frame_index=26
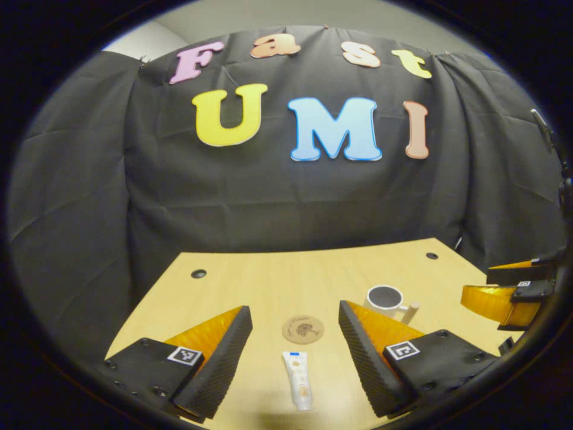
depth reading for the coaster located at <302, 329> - 35.3 centimetres
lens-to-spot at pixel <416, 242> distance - 72.9 centimetres
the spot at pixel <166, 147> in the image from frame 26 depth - 75.1 centimetres
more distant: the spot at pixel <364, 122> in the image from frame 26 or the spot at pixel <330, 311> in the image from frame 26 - The spot at pixel <364, 122> in the image from frame 26
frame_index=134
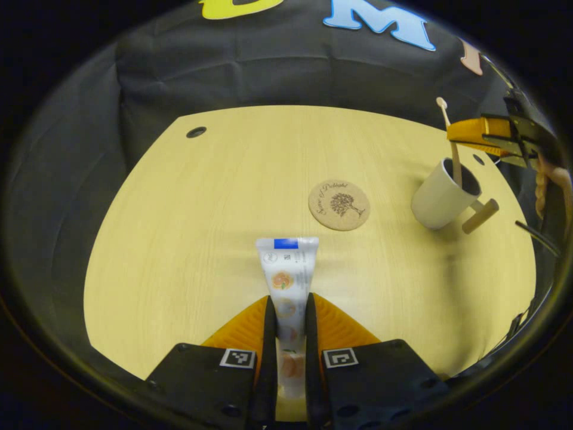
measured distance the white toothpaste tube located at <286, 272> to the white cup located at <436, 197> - 25.2 centimetres
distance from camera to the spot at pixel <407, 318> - 18.3 centimetres
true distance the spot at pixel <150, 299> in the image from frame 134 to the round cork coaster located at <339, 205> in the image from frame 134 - 33.6 centimetres
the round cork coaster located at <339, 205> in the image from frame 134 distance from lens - 29.1 centimetres
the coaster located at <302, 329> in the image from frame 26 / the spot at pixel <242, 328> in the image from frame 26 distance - 32.5 centimetres
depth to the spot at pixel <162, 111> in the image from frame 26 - 70.2 centimetres
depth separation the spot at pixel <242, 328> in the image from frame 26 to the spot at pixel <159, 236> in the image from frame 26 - 73.0 centimetres
